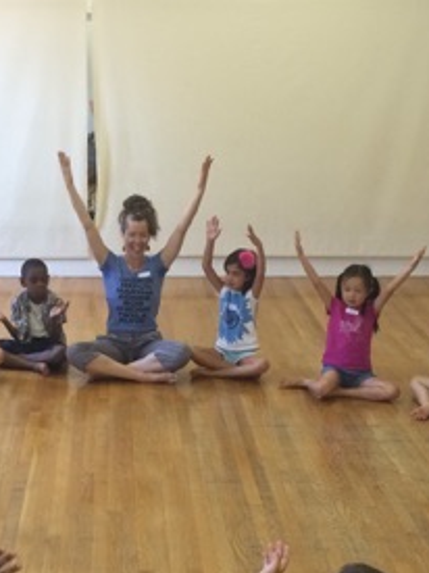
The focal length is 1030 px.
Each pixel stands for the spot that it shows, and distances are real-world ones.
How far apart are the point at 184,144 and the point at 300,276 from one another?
1210 mm

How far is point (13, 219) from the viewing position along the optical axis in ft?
23.0

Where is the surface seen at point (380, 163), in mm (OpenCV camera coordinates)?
(1102, -818, 7118)

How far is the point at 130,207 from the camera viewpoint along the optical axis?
4972mm

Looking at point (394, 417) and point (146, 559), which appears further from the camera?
point (394, 417)

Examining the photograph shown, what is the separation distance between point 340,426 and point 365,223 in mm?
2964

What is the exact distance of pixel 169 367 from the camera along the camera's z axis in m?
4.91

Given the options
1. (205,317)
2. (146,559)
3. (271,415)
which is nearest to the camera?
(146,559)

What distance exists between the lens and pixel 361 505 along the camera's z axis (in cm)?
362

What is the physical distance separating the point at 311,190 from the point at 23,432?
3.47 metres

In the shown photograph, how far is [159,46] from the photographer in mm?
6889

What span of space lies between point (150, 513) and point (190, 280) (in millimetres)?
3749

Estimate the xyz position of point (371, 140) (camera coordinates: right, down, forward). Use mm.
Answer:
(1041, -968, 7091)

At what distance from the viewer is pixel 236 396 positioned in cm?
477

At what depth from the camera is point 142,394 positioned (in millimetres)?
4745

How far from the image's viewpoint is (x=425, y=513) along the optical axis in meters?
3.57

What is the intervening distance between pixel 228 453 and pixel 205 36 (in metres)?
3.65

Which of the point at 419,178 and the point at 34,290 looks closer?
the point at 34,290

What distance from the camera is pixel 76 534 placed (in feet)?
10.8

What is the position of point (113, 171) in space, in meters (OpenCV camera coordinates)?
(-0.69, -0.77, 6.99)

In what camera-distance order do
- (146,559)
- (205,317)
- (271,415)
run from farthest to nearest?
(205,317)
(271,415)
(146,559)

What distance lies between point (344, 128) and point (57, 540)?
176 inches

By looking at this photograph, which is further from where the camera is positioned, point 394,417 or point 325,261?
point 325,261
